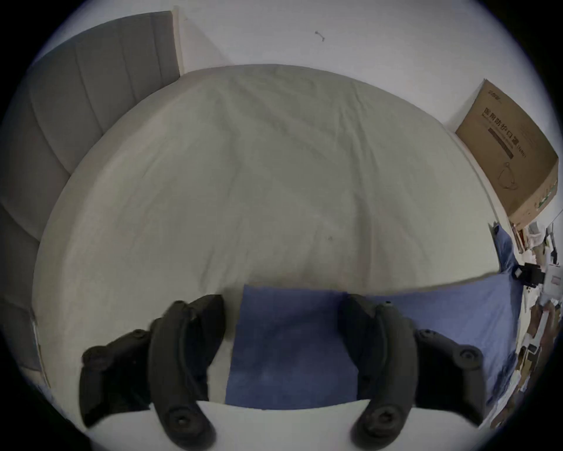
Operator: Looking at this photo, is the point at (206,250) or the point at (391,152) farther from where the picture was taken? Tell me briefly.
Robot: The point at (391,152).
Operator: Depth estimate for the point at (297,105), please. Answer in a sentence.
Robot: Its depth is about 22.7 cm.
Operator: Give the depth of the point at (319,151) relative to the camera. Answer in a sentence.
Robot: The camera is 16.8 cm from the point at (319,151).
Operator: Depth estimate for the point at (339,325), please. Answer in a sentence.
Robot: It's 9.8 cm away.
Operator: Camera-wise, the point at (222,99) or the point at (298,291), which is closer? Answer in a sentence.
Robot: It's the point at (298,291).
